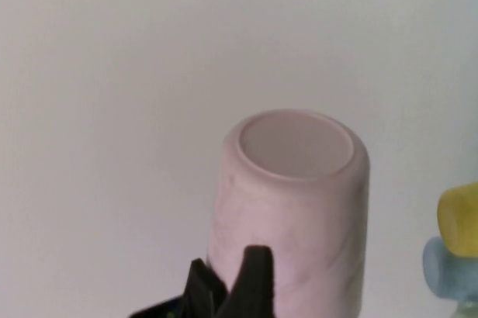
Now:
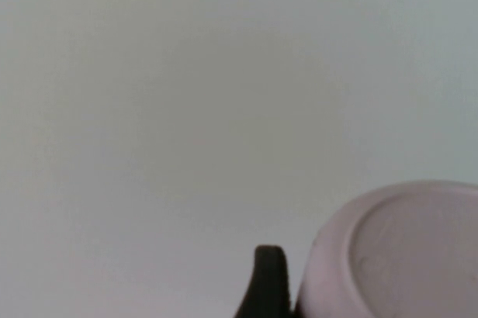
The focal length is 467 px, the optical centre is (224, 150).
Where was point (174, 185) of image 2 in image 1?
[80, 174]
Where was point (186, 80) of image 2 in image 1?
[71, 81]
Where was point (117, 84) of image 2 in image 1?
[8, 96]
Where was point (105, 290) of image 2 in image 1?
[36, 278]
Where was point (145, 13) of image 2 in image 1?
[20, 29]
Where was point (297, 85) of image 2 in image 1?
[168, 71]
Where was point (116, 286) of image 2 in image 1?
[45, 272]
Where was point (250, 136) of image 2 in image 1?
[137, 120]
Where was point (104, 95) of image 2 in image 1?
out of view
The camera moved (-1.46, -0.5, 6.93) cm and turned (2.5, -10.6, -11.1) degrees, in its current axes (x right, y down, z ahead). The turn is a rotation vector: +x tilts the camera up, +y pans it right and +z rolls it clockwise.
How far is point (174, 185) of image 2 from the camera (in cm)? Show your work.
In image 1: (80, 174)
Lens distortion: small
With the camera's turn undone = (80, 174) rotated by (-2.5, 10.6, 11.1) degrees = (166, 174)
Shift in y = 174 - 185 = -11 px
Pixels from centre = 174 - 150 = 24 px
Depth = (focal length · move down - pixels from centre · move ahead) / shift = (467 · (-0.5) - 24 · 6.93) / (-11) = (-233.5 - 166.32) / (-11) = -399.82 / (-11) = 36.3 cm
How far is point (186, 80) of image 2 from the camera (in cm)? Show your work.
In image 1: (71, 81)
Lens distortion: small
With the camera's turn undone = (71, 81) rotated by (-2.5, 10.6, 11.1) degrees = (176, 85)
Shift in x = 176 - 186 = -10 px
Pixels from centre = 176 - 224 = -48 px
Depth = (focal length · move right - pixels from centre · move ahead) / shift = (467 · (-1.46) - (-48) · 6.93) / (-10) = (-681.82 - (-332.64)) / (-10) = -349.18 / (-10) = 34.9 cm
